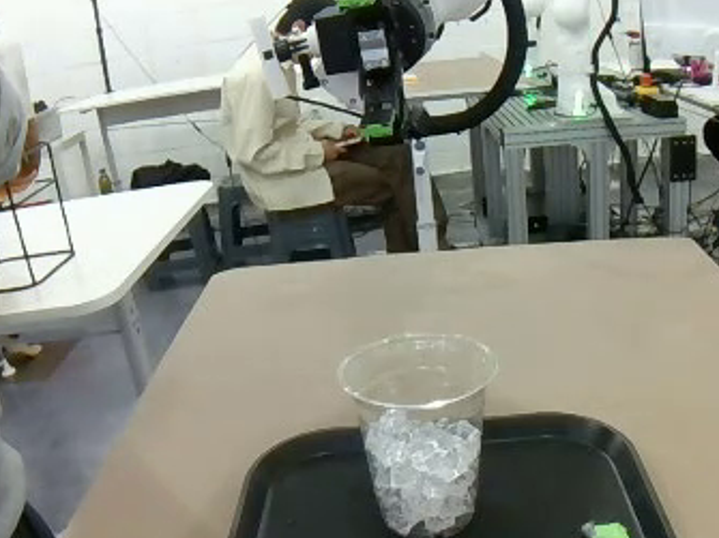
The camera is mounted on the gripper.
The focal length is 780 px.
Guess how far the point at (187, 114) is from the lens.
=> Its depth is about 3.40 m.
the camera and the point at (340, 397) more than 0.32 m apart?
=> Yes
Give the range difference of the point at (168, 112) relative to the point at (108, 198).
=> Depth difference is 2.01 m.
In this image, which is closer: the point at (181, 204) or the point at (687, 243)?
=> The point at (687, 243), by the look of it.
